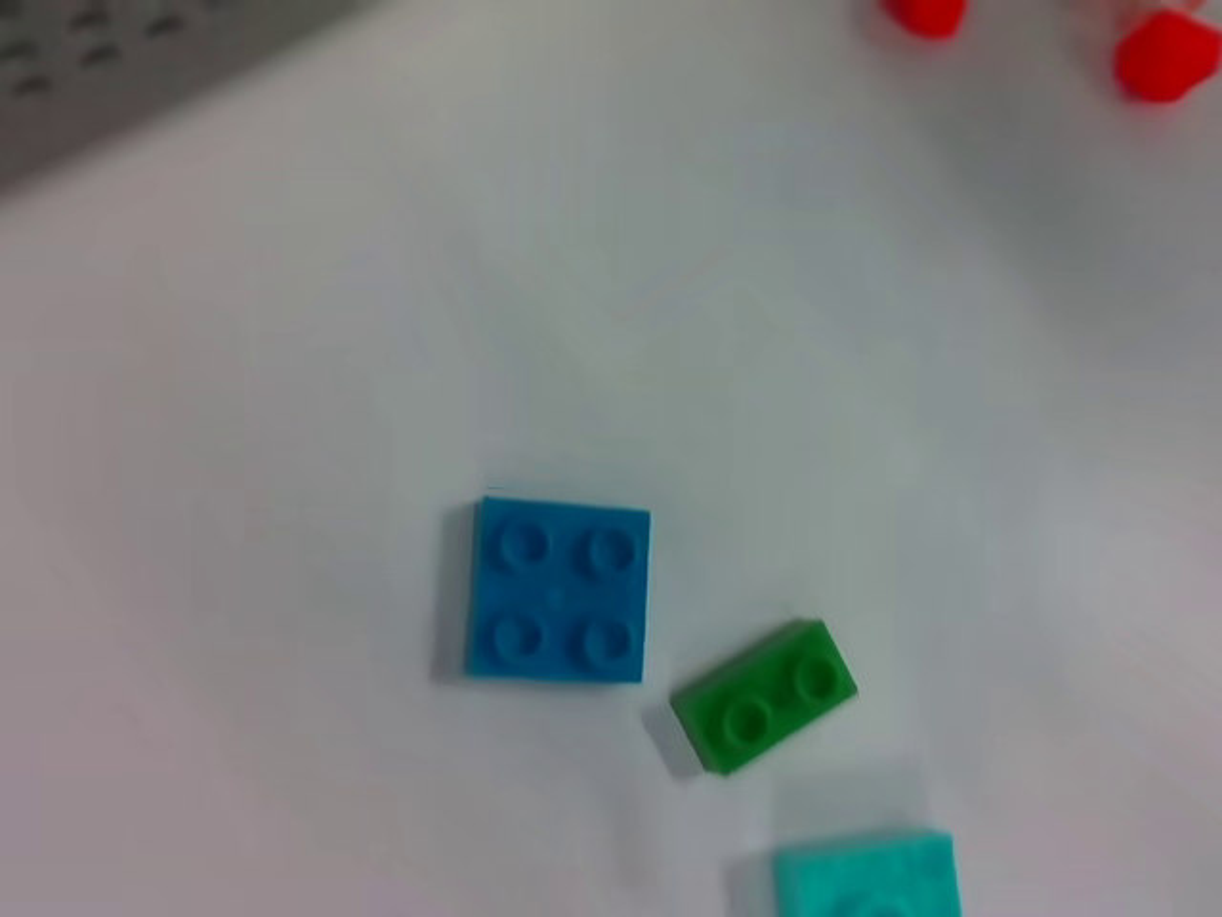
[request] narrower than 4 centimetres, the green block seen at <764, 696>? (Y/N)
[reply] Y.
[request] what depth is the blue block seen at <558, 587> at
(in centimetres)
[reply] The depth is 20.6 centimetres.
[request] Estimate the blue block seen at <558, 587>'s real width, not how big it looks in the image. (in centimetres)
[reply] Roughly 3.2 centimetres.
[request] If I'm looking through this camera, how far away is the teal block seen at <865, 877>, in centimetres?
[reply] The depth is 21.8 centimetres.
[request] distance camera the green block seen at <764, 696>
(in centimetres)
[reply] The camera is 21.2 centimetres from the green block seen at <764, 696>.
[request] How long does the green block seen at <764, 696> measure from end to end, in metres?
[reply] Best guess, 0.032 metres.
